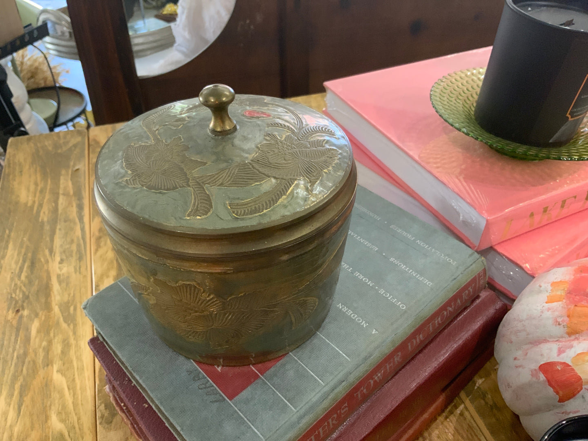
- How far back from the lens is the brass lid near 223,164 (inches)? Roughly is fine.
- That's 13 in.
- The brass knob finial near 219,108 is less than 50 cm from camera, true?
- Yes.
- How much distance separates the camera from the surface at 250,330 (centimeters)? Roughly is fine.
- 37 cm.
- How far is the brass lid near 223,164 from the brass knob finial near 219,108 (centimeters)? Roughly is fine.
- Roughly 3 cm.
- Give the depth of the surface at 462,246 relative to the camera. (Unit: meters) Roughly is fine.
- Roughly 0.49 m from the viewpoint.
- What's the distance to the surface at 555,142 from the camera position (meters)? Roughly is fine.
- Approximately 0.48 m.
